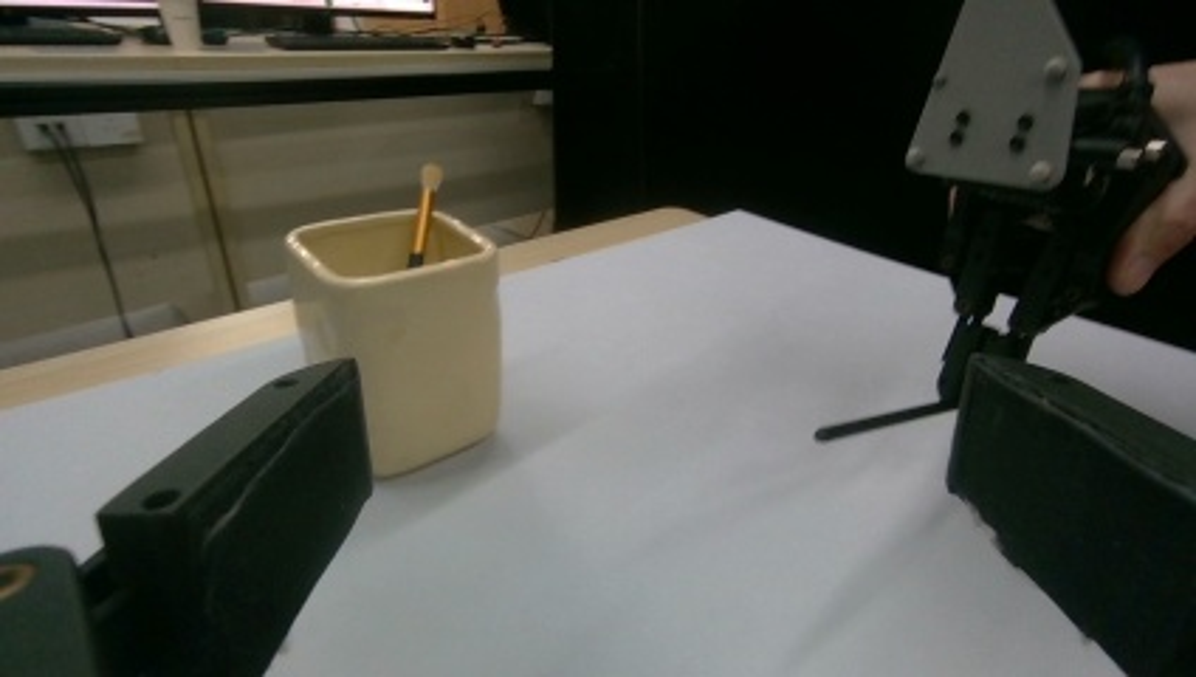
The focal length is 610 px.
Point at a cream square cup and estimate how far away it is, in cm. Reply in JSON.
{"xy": [396, 339], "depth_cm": 26.4}
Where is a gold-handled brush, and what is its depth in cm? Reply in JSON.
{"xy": [424, 212], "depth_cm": 32.2}
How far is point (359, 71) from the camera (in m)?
1.38
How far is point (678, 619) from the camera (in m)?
0.24
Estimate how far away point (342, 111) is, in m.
1.42
